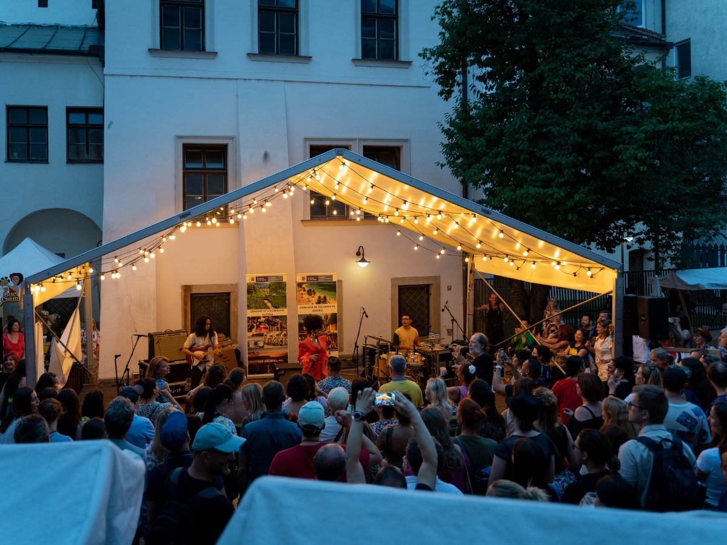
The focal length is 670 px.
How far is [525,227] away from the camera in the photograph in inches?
334

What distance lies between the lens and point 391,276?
15.6 meters

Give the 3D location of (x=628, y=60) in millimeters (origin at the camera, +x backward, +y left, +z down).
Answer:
(-12663, -4987, -3994)

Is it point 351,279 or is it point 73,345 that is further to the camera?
point 351,279

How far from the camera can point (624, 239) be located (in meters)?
14.0

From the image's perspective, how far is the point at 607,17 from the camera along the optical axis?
12.4m

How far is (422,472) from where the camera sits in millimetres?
3595

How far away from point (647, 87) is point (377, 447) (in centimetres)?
1012

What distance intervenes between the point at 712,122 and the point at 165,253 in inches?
443

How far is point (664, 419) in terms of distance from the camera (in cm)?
467

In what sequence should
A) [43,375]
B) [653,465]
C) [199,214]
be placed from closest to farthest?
1. [653,465]
2. [43,375]
3. [199,214]

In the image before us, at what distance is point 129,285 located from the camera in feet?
45.1

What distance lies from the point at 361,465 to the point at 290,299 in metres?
10.8

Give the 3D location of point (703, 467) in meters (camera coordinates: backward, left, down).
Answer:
(-3.98, -2.01, 1.15)

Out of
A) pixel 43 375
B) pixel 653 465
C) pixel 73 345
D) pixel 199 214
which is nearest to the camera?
pixel 653 465

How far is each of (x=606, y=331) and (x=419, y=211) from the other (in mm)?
3362

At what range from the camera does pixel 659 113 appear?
40.2ft

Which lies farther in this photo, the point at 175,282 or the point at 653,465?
the point at 175,282

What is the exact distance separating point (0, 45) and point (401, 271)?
10.7 metres

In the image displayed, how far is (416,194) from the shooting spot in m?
9.43

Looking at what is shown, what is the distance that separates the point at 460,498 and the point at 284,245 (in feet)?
42.9

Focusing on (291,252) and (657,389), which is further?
(291,252)

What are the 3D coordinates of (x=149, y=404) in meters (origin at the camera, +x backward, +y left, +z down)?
(-5.89, 1.88, 1.16)
